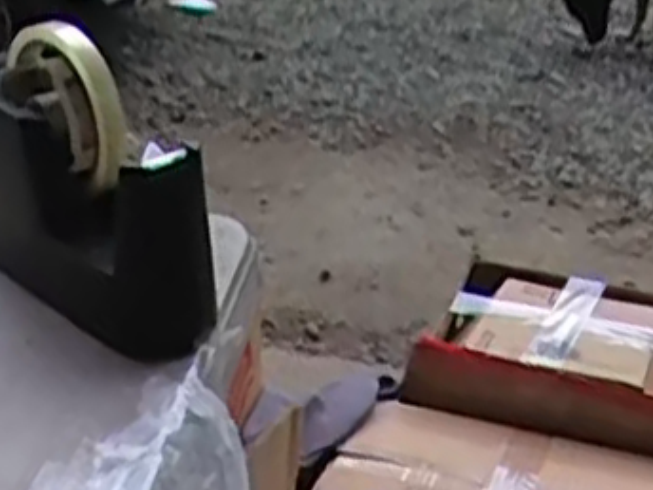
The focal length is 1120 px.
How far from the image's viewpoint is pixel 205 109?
9.428ft

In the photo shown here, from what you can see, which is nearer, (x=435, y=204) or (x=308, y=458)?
(x=308, y=458)

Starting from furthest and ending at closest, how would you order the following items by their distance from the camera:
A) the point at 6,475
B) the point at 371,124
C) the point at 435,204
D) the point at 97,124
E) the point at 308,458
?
the point at 371,124, the point at 435,204, the point at 308,458, the point at 97,124, the point at 6,475

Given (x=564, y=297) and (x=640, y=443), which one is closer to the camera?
(x=640, y=443)

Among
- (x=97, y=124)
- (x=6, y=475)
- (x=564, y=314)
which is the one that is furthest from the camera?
(x=564, y=314)

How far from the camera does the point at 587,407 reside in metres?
1.242

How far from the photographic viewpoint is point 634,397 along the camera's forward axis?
3.982 feet

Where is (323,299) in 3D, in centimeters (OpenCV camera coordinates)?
(-0.5, 10.1, 209.2)

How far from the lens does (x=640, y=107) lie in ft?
9.337

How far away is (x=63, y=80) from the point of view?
0.565 metres

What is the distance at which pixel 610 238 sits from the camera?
2.255 m

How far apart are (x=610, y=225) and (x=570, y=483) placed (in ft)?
3.686

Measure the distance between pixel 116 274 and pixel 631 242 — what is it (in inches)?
72.77

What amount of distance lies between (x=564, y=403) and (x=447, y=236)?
108.3 cm

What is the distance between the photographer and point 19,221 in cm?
60.6

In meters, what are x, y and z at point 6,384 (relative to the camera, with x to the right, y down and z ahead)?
(-0.154, 0.067, 0.554)

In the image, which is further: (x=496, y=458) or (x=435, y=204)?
(x=435, y=204)

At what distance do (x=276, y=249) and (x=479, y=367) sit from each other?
959 mm

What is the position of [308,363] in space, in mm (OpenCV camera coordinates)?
(-31, 205, 1942)

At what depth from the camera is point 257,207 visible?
7.671 feet

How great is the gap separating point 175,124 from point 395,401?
162.3 cm

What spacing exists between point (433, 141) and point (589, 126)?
0.404 meters

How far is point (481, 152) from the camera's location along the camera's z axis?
270.9 centimetres
